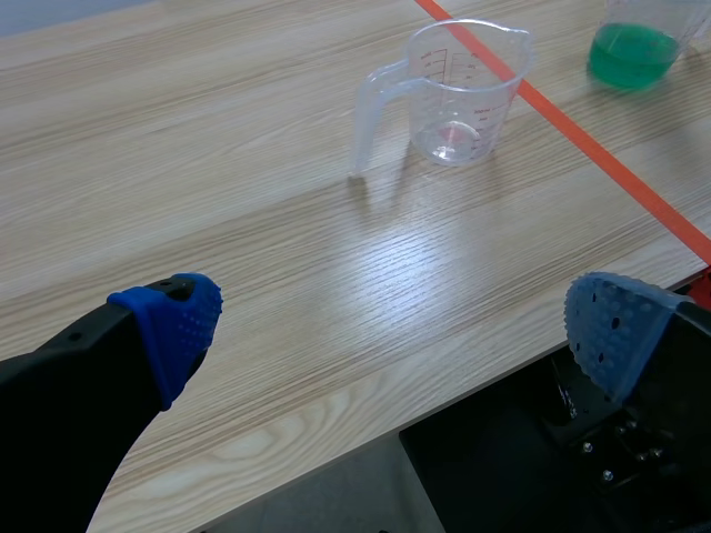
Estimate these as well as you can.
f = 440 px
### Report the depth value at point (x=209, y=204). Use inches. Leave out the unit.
14.2

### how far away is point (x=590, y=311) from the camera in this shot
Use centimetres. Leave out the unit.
10.3

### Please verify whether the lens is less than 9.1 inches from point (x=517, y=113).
no

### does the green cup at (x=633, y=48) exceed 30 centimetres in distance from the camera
yes

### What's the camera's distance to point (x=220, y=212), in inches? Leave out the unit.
14.0

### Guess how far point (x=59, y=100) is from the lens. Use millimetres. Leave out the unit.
441

